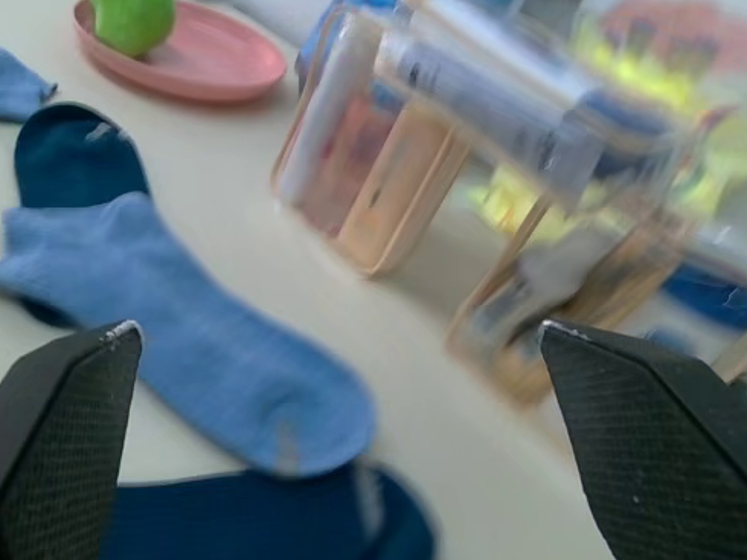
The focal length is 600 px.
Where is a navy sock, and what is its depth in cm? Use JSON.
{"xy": [78, 153], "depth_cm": 38.4}
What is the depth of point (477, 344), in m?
0.36
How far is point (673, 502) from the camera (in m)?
0.07
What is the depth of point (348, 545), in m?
0.24
